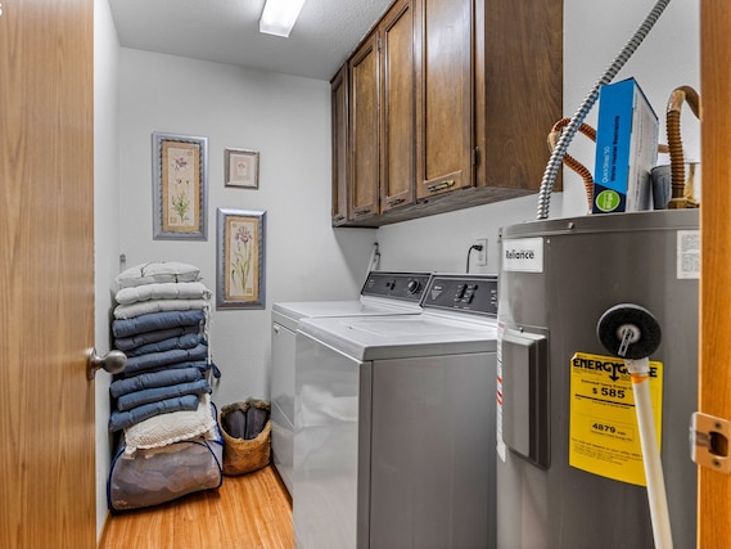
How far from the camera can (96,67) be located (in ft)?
6.00

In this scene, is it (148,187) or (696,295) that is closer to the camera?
(696,295)

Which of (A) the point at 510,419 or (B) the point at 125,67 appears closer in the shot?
(A) the point at 510,419

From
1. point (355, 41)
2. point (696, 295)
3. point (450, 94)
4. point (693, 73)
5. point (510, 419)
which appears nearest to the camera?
point (696, 295)

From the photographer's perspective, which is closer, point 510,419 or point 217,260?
point 510,419

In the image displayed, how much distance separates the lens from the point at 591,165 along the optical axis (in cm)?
145

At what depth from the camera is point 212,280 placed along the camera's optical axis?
272 centimetres

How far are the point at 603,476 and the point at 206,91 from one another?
2875mm

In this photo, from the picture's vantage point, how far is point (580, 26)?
58.8 inches

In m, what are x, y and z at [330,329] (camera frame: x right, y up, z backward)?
(-0.12, -0.19, -1.43)

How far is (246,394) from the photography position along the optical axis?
2805 millimetres

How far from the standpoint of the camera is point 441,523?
1.16m

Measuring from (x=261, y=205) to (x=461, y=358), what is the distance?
2035 millimetres

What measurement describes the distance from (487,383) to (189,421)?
5.41 ft

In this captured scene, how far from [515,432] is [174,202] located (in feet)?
8.09

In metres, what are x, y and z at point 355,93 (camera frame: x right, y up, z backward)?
(-0.07, 1.11, -2.55)

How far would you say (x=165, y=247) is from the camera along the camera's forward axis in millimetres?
2619

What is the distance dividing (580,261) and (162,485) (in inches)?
87.8

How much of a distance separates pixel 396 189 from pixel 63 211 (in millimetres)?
1528

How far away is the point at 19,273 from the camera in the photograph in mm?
597

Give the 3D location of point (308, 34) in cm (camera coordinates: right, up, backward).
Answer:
(-32, 137, -237)

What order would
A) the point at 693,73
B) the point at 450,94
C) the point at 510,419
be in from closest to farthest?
the point at 510,419 < the point at 693,73 < the point at 450,94

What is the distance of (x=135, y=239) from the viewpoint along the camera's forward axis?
8.39 ft
